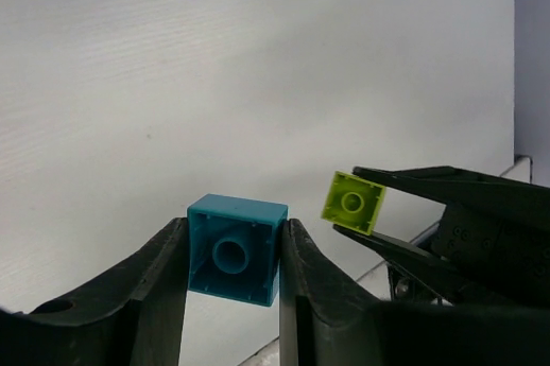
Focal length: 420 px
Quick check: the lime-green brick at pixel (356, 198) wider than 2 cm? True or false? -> True.
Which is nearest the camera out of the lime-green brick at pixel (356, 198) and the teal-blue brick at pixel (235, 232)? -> The teal-blue brick.
